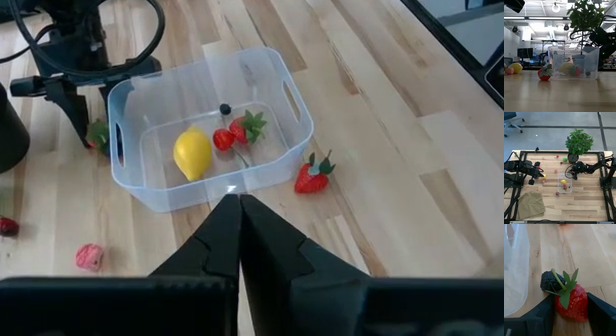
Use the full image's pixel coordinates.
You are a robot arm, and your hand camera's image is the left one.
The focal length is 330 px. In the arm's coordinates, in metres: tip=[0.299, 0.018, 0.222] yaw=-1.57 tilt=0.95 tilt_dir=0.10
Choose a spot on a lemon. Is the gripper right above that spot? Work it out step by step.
Lemon: at (192, 153)
Where the gripper would land: (263, 316)
Error right in the picture: about -0.062 m
Error up in the picture: about 0.156 m
Picture right, in the arm's axes = (cos(yaw), sin(yaw)) = (cos(-1.57), sin(-1.57)) = (0.001, -1.000)
Picture up, in the arm's axes = (-sin(yaw), cos(yaw)) = (1.000, 0.001)
Move = error right * picture right + error up * picture up = -0.062 * (0.001, -1.000) + 0.156 * (1.000, 0.001) = (0.156, 0.062) m
Target = tip + move = (0.299, 0.018) + (0.156, 0.062) = (0.455, 0.080) m
Distance to move = sqrt(0.156^2 + 0.062^2) = 0.168 m
Lined up (within 0.02 m)? 0.168 >= 0.02, so no
